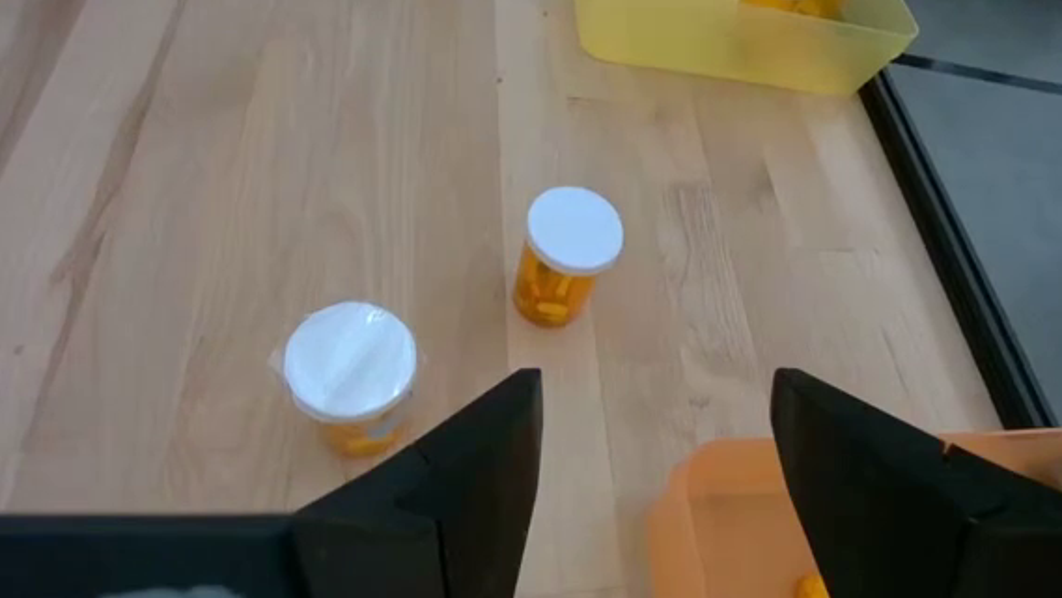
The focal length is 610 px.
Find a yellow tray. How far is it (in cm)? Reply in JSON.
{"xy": [663, 15], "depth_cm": 40.6}
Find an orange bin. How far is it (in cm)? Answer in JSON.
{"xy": [730, 552], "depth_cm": 28.2}
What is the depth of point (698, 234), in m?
0.376
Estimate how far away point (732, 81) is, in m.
0.463
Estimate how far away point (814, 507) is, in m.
0.090
